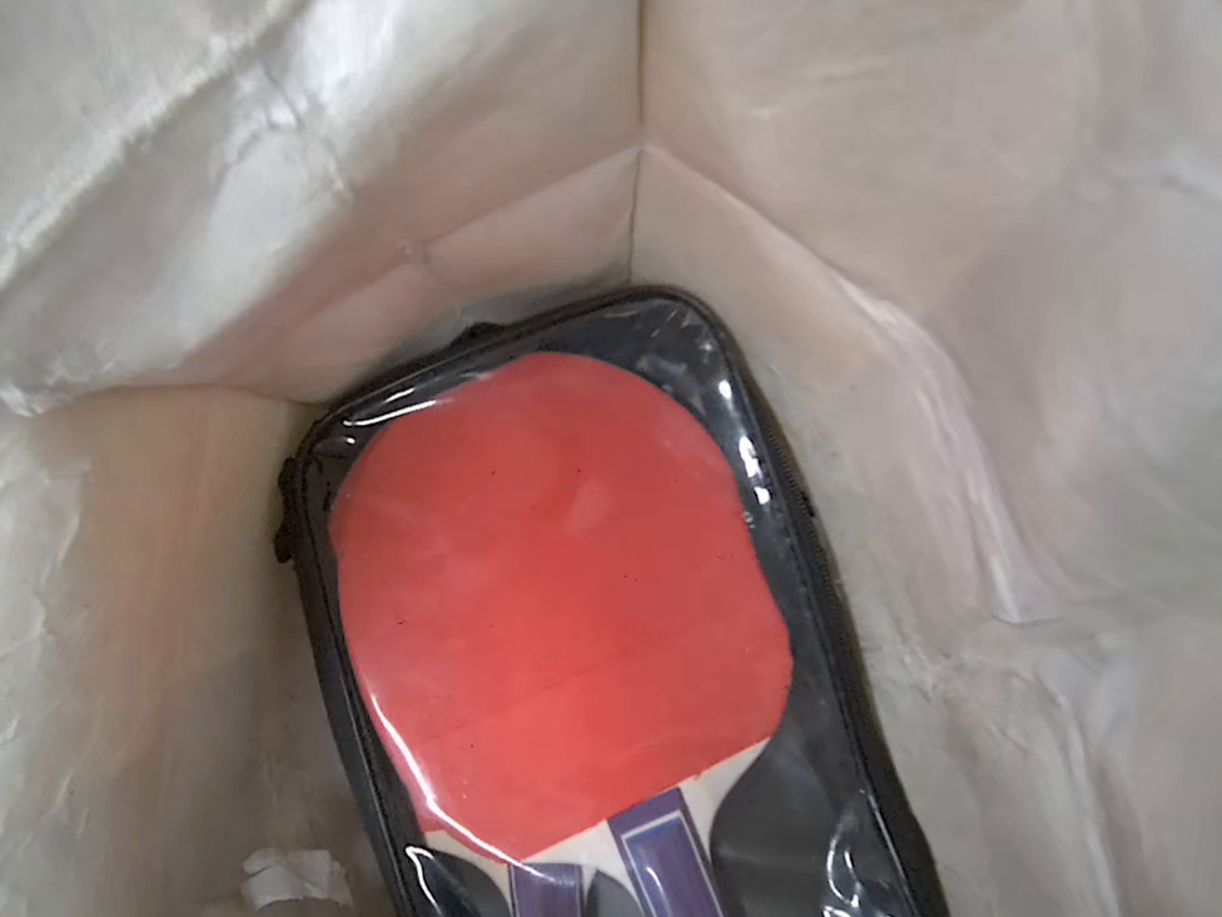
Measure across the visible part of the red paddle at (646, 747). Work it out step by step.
Actual size ~ 13.7 cm
Opposite edges: (423, 825), (785, 699)
Size in the image = sqrt((785 - 423)**2 + (825 - 699)**2) = 383 px
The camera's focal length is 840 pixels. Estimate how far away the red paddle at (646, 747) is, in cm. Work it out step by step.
Depth = focal length * actual size / size in the image = 840 * 13.7 / 383 = 30.0 cm
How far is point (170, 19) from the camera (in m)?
0.108
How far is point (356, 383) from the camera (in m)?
0.322
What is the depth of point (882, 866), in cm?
29.4
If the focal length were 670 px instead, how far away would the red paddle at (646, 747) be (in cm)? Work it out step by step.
Depth = focal length * actual size / size in the image = 670 * 13.7 / 383 = 24.0 cm
